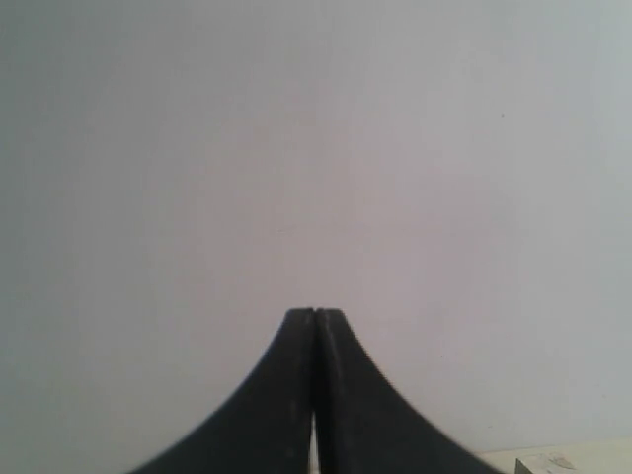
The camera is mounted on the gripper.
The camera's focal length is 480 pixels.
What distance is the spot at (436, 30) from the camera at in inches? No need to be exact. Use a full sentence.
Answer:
Relative to the camera, the spot at (436, 30) sits at a depth of 26 inches.
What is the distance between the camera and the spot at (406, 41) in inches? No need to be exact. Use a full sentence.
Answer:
The picture puts the spot at (406, 41) at a depth of 25 inches.
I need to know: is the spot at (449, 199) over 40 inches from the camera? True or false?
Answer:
False
